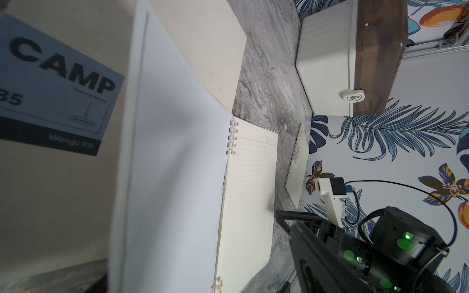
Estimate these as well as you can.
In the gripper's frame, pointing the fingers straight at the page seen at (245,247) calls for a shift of 2.4 cm right and 19.6 cm down.
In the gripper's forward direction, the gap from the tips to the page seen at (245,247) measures 11.0 cm.
